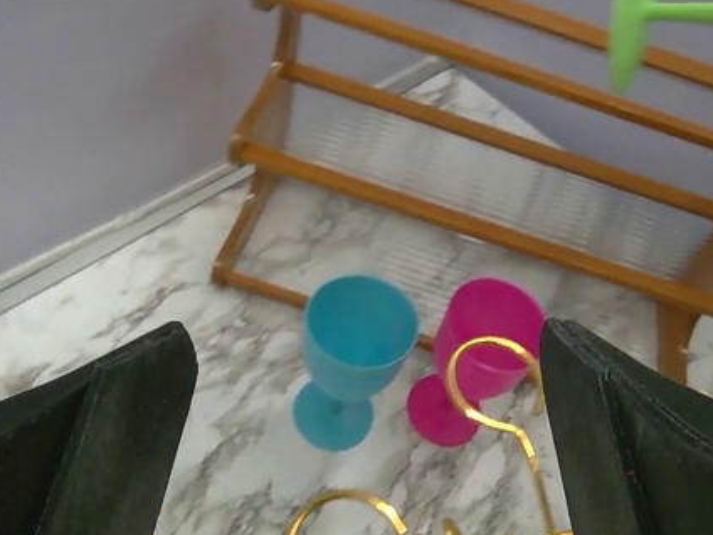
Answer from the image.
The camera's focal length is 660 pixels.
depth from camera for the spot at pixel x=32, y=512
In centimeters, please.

8.5

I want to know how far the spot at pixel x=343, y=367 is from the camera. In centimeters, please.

46.8

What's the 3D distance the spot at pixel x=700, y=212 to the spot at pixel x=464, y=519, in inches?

14.6

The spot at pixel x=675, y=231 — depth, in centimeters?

69.0

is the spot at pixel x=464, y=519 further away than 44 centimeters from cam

yes

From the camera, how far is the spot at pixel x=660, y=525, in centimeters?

8.2

